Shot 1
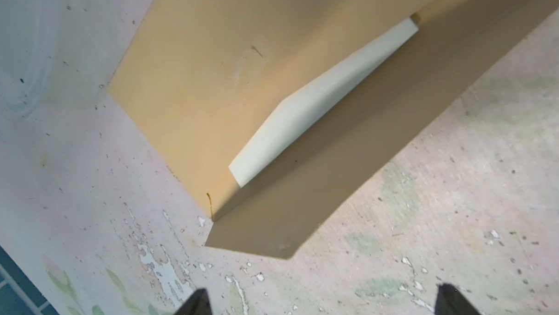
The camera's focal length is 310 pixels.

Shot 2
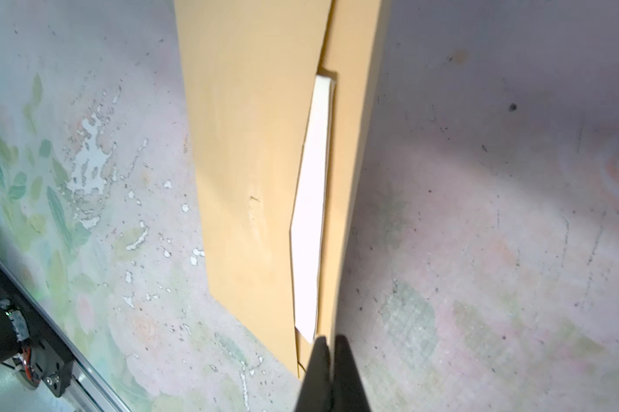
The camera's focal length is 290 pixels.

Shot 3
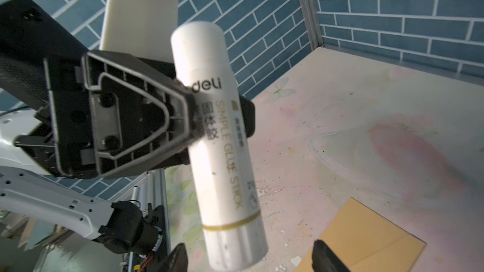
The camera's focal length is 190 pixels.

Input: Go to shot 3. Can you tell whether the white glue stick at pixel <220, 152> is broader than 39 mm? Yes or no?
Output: No
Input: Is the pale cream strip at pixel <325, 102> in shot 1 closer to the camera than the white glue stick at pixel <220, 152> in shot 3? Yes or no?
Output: No
